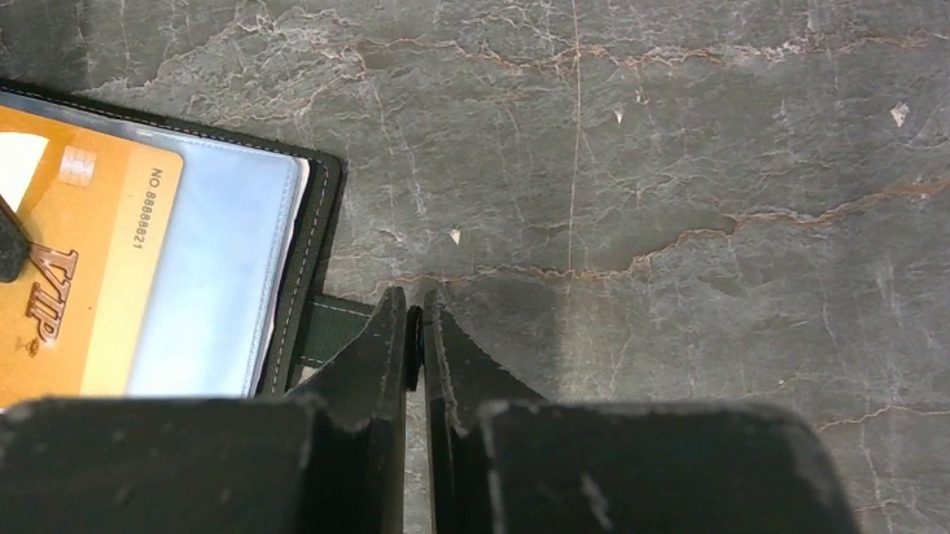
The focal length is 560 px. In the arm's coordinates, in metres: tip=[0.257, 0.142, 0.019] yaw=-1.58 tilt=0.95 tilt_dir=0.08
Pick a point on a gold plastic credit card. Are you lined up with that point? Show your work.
Gold plastic credit card: pixel (30, 337)
Where the gripper would land if it went straight down: (423, 295)
Gap right in the picture ≈ -0.116 m
Gap up in the picture ≈ -0.012 m
Picture right, in the arm's axes = (cos(yaw), sin(yaw)) = (cos(-1.58), sin(-1.58)) = (-0.009, -1.000)
Picture up, in the arm's axes = (-sin(yaw), cos(yaw)) = (1.000, -0.009)
Move = gap right * picture right + gap up * picture up = -0.116 * (-0.009, -1.000) + (-0.012) * (1.000, -0.009) = (-0.011, 0.116) m
Goal = tip + move = (0.257, 0.142) + (-0.011, 0.116) = (0.246, 0.258) m
Distance to move = sqrt((-0.011)^2 + 0.116^2) = 0.117 m
Lined up (within 0.02 m)? 0.117 >= 0.02, so no
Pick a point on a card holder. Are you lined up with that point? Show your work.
Card holder: pixel (323, 182)
Where the gripper would land if it went straight down: (423, 295)
Gap right in the picture ≈ -0.029 m
Gap up in the picture ≈ 0.034 m
Picture right, in the arm's axes = (cos(yaw), sin(yaw)) = (cos(-1.58), sin(-1.58)) = (-0.009, -1.000)
Picture up, in the arm's axes = (-sin(yaw), cos(yaw)) = (1.000, -0.009)
Move = gap right * picture right + gap up * picture up = -0.029 * (-0.009, -1.000) + 0.034 * (1.000, -0.009) = (0.034, 0.029) m
Goal = tip + move = (0.257, 0.142) + (0.034, 0.029) = (0.291, 0.171) m
Distance to move = sqrt(0.034^2 + 0.029^2) = 0.045 m
Lined up (within 0.02 m)? 0.045 >= 0.02, so no
